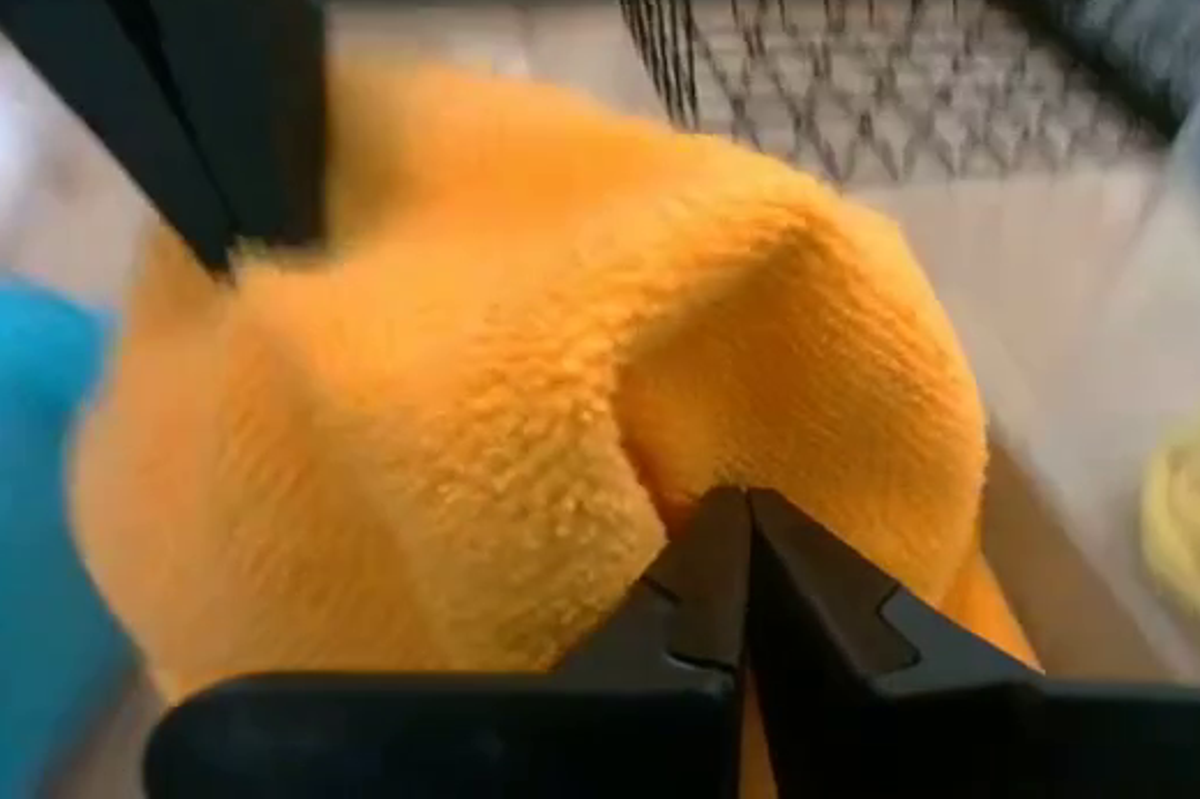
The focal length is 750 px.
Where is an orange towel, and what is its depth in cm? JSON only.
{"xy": [601, 324], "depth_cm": 8.0}
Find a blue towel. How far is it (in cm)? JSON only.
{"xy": [33, 645], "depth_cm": 14.5}
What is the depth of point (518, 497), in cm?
7.6
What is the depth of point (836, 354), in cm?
9.2
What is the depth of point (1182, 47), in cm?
37.9
